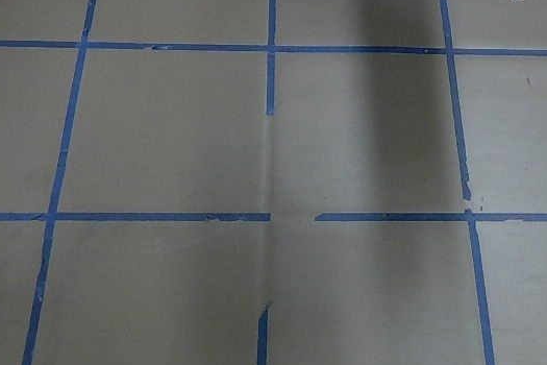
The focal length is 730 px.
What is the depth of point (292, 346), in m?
0.777
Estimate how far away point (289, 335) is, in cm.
78.5
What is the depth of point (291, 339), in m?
0.782
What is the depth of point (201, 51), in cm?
95.8
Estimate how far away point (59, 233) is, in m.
0.830
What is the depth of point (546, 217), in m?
0.868
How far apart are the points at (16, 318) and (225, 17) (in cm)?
45.4
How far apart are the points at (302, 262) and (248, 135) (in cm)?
17.5
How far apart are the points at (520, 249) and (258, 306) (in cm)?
30.8
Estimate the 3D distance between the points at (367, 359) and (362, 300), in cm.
6.2
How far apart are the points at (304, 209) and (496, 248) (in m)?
0.228
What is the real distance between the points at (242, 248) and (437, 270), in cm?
22.4
